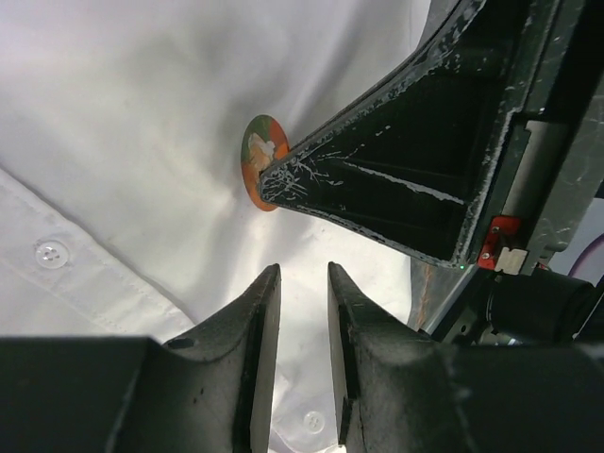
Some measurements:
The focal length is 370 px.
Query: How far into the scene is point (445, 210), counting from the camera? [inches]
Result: 4.7 in
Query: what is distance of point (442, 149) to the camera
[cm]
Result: 11.1 cm
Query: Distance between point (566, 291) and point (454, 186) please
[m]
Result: 0.213 m
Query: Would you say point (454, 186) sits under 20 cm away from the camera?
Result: Yes
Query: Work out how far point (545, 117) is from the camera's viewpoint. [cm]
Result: 9.1 cm
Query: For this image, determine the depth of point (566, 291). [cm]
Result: 26.2 cm
